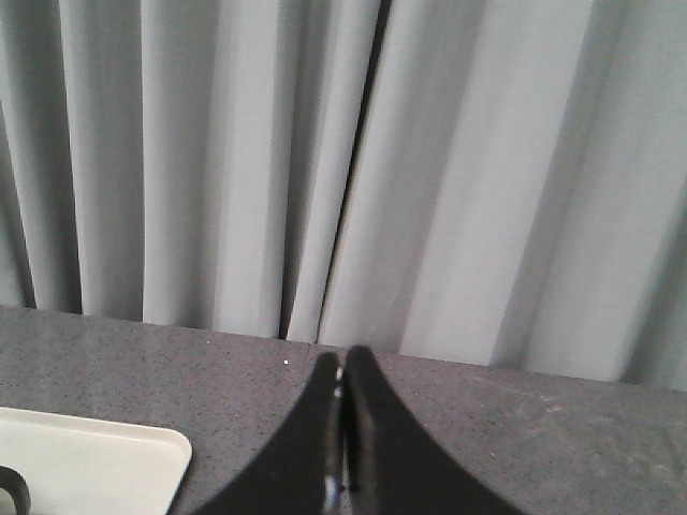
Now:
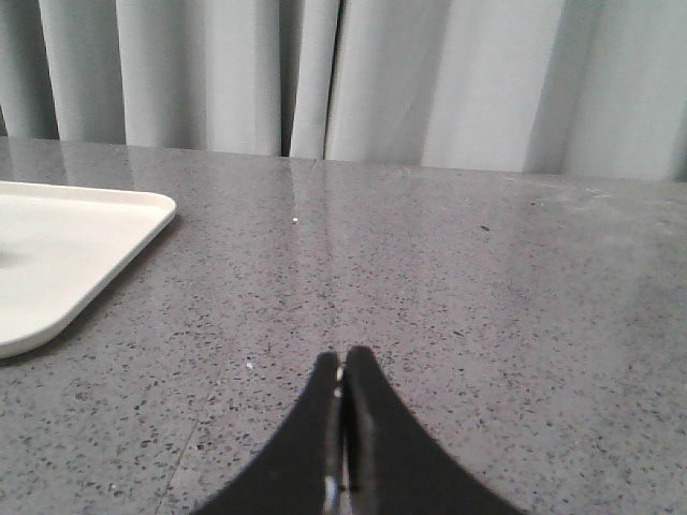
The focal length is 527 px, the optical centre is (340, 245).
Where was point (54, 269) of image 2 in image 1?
out of view
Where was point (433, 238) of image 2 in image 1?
hidden
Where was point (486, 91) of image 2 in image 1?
[460, 298]
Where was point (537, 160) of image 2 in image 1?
[502, 357]
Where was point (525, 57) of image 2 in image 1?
[494, 280]
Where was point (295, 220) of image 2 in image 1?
hidden
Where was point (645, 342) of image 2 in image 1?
out of view
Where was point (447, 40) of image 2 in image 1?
[428, 252]
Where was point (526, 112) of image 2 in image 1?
[493, 322]
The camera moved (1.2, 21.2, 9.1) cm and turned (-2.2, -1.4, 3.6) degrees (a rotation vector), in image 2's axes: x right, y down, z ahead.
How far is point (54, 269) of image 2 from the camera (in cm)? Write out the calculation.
In image 1: out of view, so can't triangulate
Depth ≈ 34.2 cm
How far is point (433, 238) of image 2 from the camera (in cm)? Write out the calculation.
In image 1: hidden, so can't triangulate
Depth ≈ 43.2 cm
